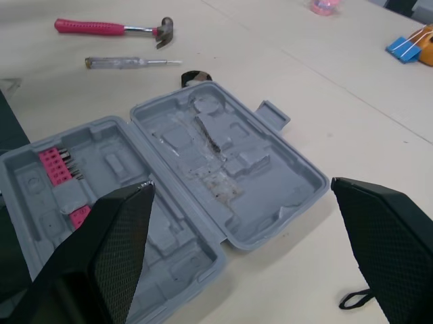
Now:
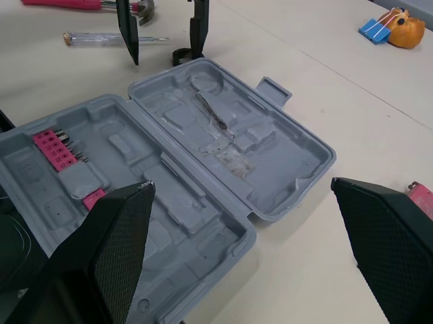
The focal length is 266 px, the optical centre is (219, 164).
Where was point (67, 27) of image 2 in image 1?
[90, 52]
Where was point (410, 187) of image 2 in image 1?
hidden
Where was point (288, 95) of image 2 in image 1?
[286, 120]
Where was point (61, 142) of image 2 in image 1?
[61, 159]
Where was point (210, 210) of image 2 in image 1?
[186, 233]
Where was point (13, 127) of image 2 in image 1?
[27, 143]
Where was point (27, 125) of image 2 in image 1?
[36, 142]
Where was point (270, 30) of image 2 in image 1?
[287, 50]
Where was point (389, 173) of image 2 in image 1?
hidden
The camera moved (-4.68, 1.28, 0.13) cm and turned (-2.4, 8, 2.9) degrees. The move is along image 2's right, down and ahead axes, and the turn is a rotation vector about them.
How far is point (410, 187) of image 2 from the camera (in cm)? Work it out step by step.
Same point in image 1: hidden, so can't triangulate
Estimated depth ≈ 28.0 cm
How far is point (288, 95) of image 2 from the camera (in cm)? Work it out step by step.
Same point in image 1: (286, 120)
Lens distortion: small
Corrected for the turn = (286, 120) rotated by (2.4, -8, -2.9) degrees = (245, 107)
Shift in x = 245 − 288 = -43 px
Pixels from centre = 245 − 219 = 26 px
Depth = (focal length × move right − pixels from centre × move ahead) ÷ shift = (266 × (-4.68) − 26 × 0.13) ÷ (-43) = (-1244.88 − 3.38) ÷ (-43) = -1248.26 ÷ (-43) = 29.0 cm
